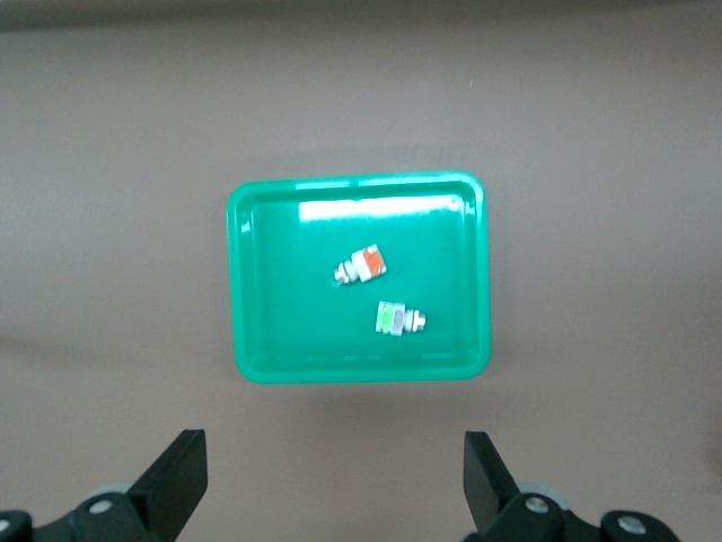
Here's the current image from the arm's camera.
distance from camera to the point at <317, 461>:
60 centimeters.
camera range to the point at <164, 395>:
62 centimeters.
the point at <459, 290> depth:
58 centimeters.
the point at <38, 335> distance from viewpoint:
63 centimeters.
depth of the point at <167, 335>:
61 centimeters.
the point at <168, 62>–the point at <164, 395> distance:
46 centimeters.
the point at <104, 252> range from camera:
61 centimeters.
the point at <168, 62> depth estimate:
59 centimeters.
